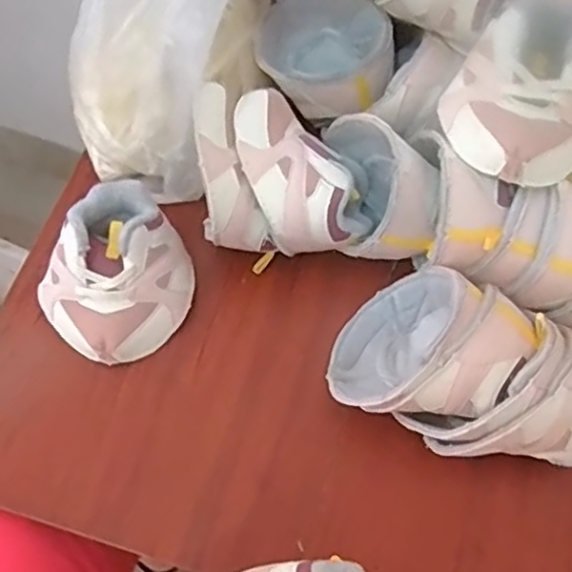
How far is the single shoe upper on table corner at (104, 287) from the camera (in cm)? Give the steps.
Opposite edges: (117, 180), (117, 365)
Physical size ≈ 14.2 cm
Apparent size = 365 - 180 = 185 px
Focal length ≈ 660 px
Distance = focal length · physical size / apparent size = 660 · 14.2 / 185 = 50.7 cm
